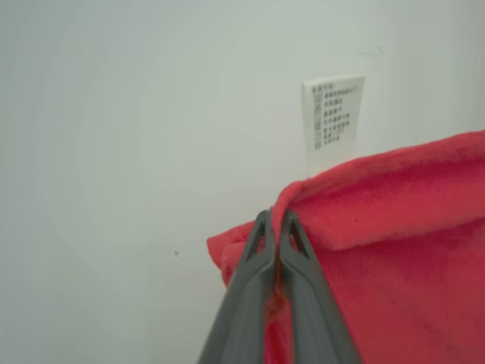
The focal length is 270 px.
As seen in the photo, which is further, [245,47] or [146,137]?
[245,47]

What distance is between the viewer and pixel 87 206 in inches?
12.30

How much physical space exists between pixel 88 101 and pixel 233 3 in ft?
0.764

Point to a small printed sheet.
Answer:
[332, 115]

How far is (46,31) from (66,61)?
0.035 metres

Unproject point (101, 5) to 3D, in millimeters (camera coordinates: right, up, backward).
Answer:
(-160, 201, -329)

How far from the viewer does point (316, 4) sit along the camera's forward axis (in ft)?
1.410

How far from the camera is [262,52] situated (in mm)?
412

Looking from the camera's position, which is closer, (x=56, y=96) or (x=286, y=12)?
(x=56, y=96)

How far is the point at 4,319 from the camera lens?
0.947 ft

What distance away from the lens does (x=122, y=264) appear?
336mm

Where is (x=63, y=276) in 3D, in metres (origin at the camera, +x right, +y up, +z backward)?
(-0.198, -0.104, -0.309)

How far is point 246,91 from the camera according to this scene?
41.1 centimetres

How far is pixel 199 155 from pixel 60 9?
8.44 inches

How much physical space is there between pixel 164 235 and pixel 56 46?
245mm

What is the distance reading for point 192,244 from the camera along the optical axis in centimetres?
37.3

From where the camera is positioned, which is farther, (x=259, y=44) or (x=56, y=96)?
(x=259, y=44)

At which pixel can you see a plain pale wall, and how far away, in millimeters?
[83,123], 298 millimeters

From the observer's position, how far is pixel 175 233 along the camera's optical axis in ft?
1.183
